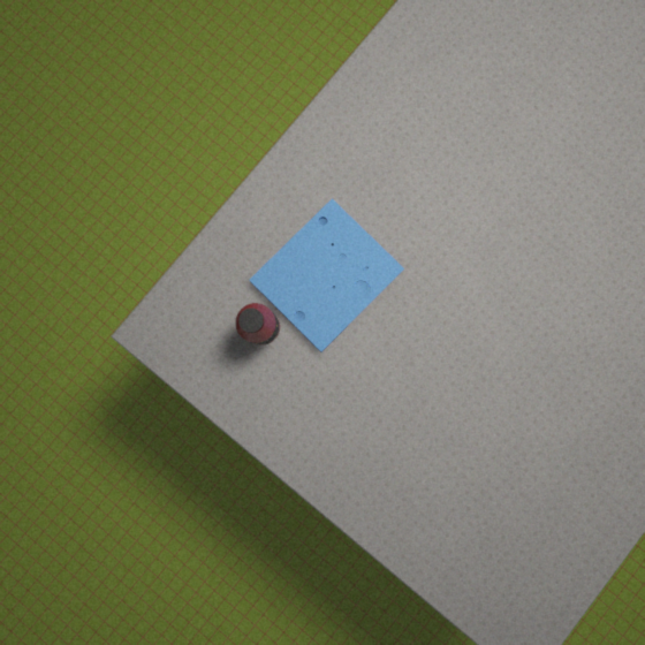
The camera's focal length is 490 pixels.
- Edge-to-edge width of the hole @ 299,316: 1.6 centimeters
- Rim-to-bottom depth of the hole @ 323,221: 0.9 centimeters
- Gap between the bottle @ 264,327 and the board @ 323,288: 0.9 centimeters
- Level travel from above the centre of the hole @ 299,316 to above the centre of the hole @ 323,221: 14.4 centimeters
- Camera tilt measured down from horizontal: 85 deg
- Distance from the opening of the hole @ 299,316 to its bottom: 0.7 centimeters
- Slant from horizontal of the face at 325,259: 0 deg
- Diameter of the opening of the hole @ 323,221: 1.3 centimeters
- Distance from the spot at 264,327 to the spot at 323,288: 12.9 centimeters
